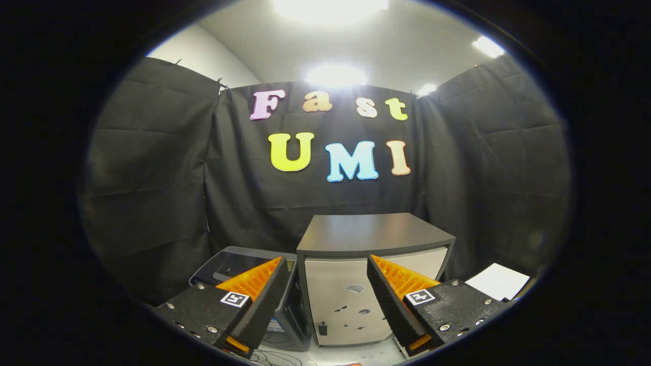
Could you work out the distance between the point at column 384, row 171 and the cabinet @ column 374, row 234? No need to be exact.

About 32 in

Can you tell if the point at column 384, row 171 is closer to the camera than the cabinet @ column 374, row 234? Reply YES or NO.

NO

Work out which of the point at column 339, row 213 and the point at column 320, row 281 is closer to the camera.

The point at column 320, row 281

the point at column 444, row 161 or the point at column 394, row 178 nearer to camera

The point at column 444, row 161

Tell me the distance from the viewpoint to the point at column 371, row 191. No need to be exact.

About 44 in

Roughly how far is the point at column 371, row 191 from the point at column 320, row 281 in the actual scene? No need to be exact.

About 34 in

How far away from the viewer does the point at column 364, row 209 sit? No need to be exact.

About 44 in

